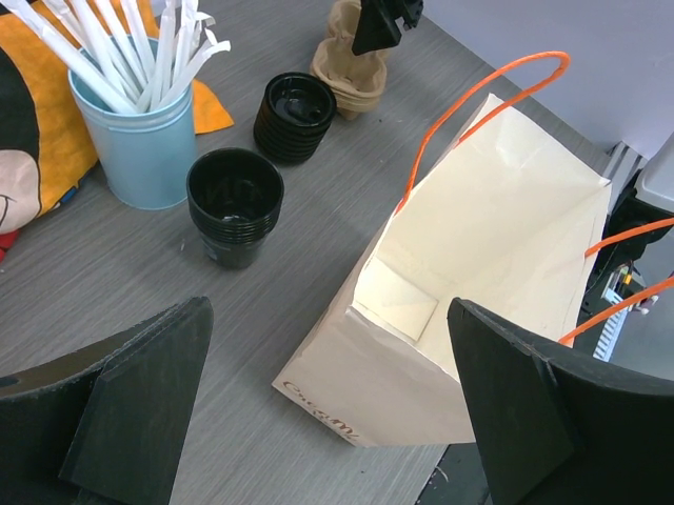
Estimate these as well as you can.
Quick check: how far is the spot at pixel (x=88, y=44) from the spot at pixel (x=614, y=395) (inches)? 18.2
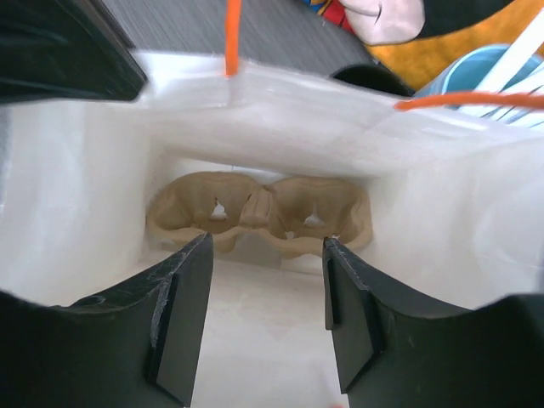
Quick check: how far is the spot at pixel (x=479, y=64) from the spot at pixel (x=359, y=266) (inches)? 10.5
